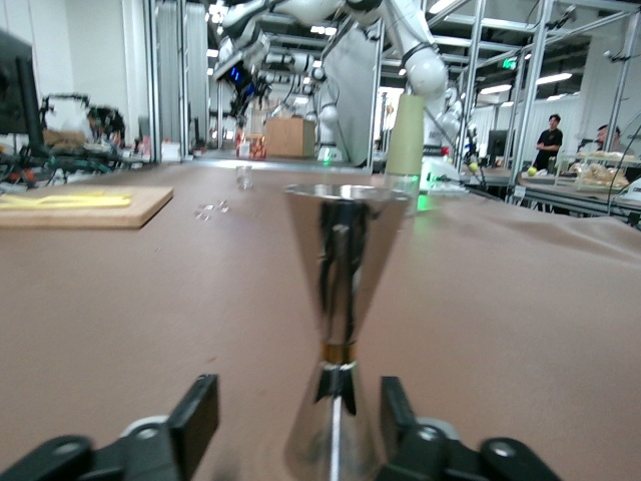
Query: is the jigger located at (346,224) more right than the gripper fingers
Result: yes
